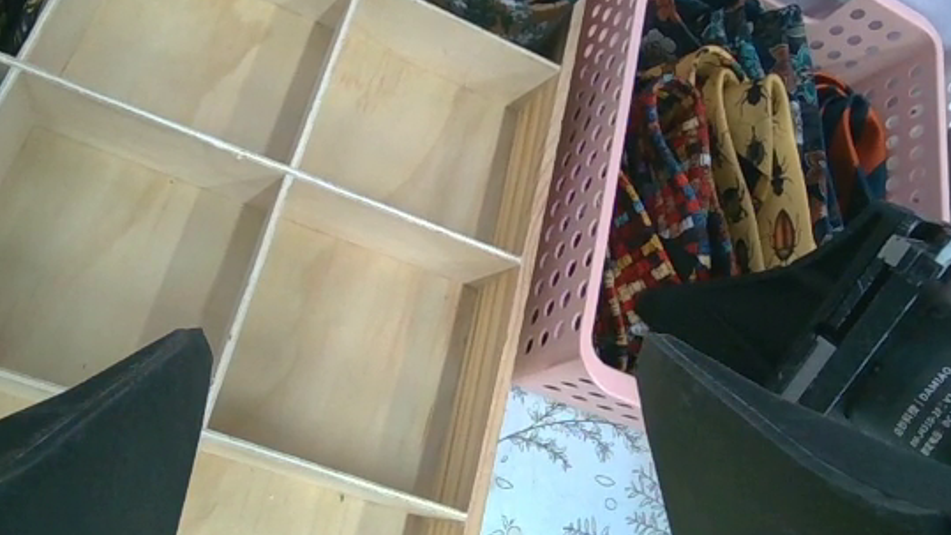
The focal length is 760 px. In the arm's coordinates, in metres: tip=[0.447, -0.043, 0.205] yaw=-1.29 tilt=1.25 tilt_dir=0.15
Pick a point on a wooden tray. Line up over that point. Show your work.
Wooden tray: pixel (254, 166)
Where the gripper would land: (261, 446)
Offset right in the picture ≈ -0.018 m
Offset up in the picture ≈ 0.106 m
Picture right, in the arm's axes = (cos(yaw), sin(yaw)) = (cos(-1.29), sin(-1.29)) = (0.277, -0.961)
Picture up, in the arm's axes = (-sin(yaw), cos(yaw)) = (0.961, 0.277)
Move = offset right · picture right + offset up · picture up = -0.018 · (0.277, -0.961) + 0.106 · (0.961, 0.277) = (0.097, 0.047) m
Target = tip + move = (0.447, -0.043) + (0.097, 0.047) = (0.544, 0.004) m
Length of the move = √(0.097² + 0.047²) = 0.108 m
Lined up to begin with (within 0.02 m)? 0.108 ≥ 0.02, so no
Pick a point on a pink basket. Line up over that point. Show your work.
Pink basket: pixel (877, 50)
Where the gripper would land: (261, 446)
Offset right in the picture ≈ 0.348 m
Offset up in the picture ≈ 0.248 m
Picture right, in the arm's axes = (cos(yaw), sin(yaw)) = (cos(-1.29), sin(-1.29)) = (0.277, -0.961)
Picture up, in the arm's axes = (-sin(yaw), cos(yaw)) = (0.961, 0.277)
Move = offset right · picture right + offset up · picture up = 0.348 · (0.277, -0.961) + 0.248 · (0.961, 0.277) = (0.335, -0.266) m
Target = tip + move = (0.447, -0.043) + (0.335, -0.266) = (0.782, -0.309) m
Length of the move = √(0.335² + (-0.266)²) = 0.428 m
Lined up to begin with (within 0.02 m)? 0.428 ≥ 0.02, so no
